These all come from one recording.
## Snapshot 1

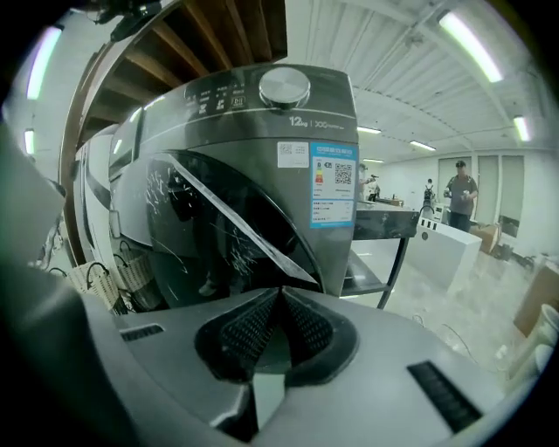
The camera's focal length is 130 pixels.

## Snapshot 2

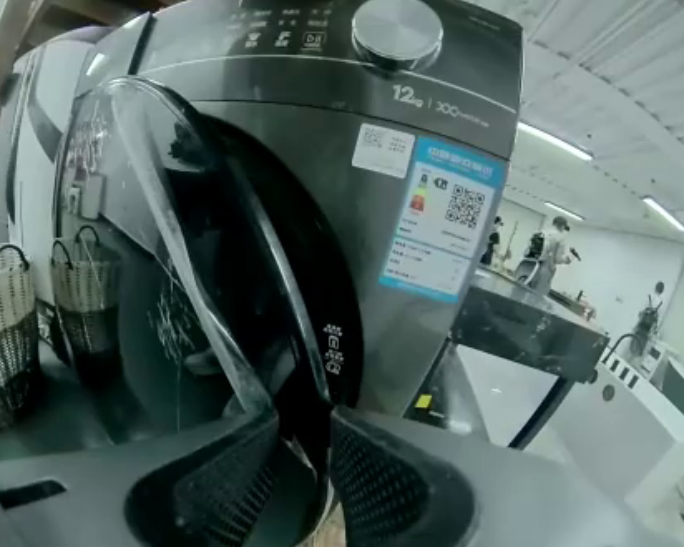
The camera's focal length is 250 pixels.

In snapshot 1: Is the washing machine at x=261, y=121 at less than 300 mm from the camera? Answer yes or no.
Yes
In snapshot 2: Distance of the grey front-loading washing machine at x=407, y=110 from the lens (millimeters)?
~167 mm
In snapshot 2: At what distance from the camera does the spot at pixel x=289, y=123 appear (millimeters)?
~177 mm
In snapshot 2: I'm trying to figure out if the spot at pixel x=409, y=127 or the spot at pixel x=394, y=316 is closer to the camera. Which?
The spot at pixel x=409, y=127
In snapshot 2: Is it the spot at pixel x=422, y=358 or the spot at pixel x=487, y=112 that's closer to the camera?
The spot at pixel x=487, y=112
